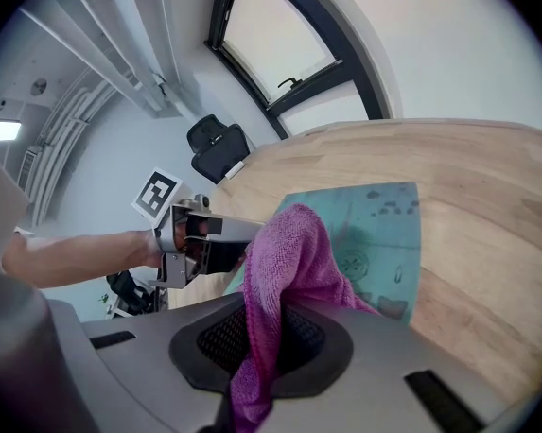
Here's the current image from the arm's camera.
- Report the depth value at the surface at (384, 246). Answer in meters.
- 0.091m
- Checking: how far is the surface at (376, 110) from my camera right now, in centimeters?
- 46.0cm
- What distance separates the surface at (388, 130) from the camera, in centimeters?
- 23.0cm
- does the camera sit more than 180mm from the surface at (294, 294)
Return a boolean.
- false
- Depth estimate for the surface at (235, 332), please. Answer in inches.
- 2.7in
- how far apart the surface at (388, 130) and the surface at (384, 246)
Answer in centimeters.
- 29.4cm
